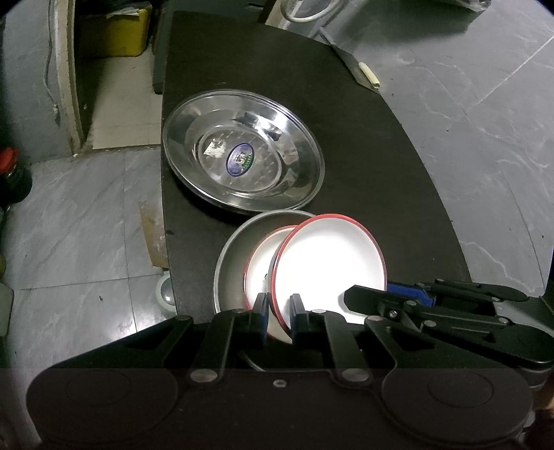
<question>Distance, the grey metal bowl near [232, 249] to the knife near [360, 70]? Answer in meters. Format: JSON</question>
<answer>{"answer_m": 0.613}</answer>
<question>Depth-wise, which is further back, the dark table near [364, 166] or the knife near [360, 70]? Format: JSON</question>
<answer>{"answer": "knife"}</answer>
<question>What's the camera depth reading for the grey metal bowl near [232, 249]? Answer in meters. Format: JSON</question>
<answer>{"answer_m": 0.162}</answer>
<question>The large steel plate near [242, 148] — depth? Answer in meters. Format: JSON</question>
<answer>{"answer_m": 0.255}</answer>
<question>If I'm looking through this camera, how far away is the surface at [418, 75]? Answer in meters. Format: JSON</question>
<answer>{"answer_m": 0.424}</answer>
<question>i need the depth for the tiled floor near [86, 221]
Answer in meters. Format: JSON</question>
<answer>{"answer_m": 0.796}</answer>
<question>does the camera sit more than 0.27 m from the surface at [383, 54]
Format: JSON</question>
<answer>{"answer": true}</answer>
<question>The surface at [205, 167] is how far from the tiled floor near [86, 221]? Answer in meters. Format: JSON</question>
<answer>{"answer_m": 0.889}</answer>
